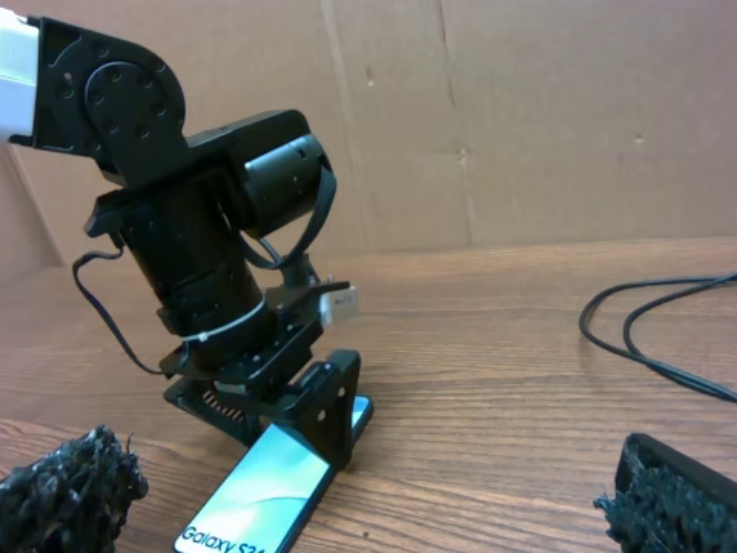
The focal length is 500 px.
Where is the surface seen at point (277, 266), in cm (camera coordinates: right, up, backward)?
(-6.0, 0.7, -32.8)

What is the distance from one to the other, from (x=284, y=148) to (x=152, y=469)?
285 millimetres

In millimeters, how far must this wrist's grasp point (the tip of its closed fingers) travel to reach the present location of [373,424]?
305

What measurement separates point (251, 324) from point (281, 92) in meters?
0.438

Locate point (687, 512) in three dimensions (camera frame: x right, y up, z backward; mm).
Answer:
(48, -36, -74)

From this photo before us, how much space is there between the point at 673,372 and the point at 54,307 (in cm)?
86.6

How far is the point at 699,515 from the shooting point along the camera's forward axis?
0.233ft

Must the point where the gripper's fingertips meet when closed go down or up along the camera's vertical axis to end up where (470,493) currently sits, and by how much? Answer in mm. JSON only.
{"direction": "down", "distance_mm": 102}

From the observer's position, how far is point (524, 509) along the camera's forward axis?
292 millimetres

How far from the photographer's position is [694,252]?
51.1 centimetres

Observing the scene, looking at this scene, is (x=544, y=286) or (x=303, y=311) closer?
(x=303, y=311)

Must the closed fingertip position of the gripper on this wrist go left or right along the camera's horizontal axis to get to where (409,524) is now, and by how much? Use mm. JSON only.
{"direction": "right", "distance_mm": 23}

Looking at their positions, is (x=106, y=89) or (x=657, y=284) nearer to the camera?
(x=106, y=89)

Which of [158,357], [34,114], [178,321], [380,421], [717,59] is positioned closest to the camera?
[34,114]

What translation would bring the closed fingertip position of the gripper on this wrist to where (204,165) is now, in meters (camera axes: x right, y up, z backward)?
(-0.088, 0.094, -0.170)

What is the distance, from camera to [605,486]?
0.293 meters

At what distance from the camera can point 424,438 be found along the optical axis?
36.4 centimetres

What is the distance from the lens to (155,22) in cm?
66.1

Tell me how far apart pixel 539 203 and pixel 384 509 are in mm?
408

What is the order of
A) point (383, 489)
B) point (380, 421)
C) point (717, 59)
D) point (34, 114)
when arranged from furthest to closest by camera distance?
point (717, 59)
point (380, 421)
point (383, 489)
point (34, 114)

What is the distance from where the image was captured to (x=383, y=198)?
65.8 centimetres

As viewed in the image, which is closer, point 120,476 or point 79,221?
point 120,476

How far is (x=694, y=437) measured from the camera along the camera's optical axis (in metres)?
0.309

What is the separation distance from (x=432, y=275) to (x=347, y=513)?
1.093 ft

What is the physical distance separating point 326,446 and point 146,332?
0.421m

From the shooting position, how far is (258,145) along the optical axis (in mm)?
284

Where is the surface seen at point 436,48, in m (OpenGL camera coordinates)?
(0.076, 0.254, -0.550)
